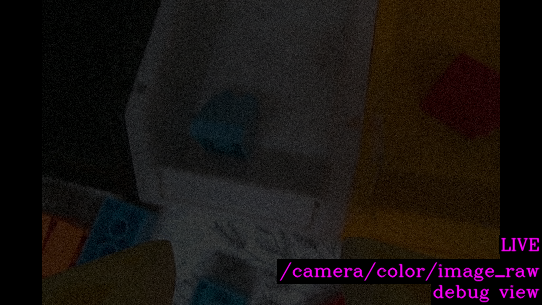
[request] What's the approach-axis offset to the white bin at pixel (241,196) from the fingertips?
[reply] Approx. 100 mm.
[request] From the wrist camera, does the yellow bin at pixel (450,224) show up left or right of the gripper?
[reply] Right for the yellow bin at pixel (450,224).
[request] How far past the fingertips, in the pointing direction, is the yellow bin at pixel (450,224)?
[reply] About 77 mm along the axis.
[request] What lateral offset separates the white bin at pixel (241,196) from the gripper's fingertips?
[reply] Probably 7 mm to the left.
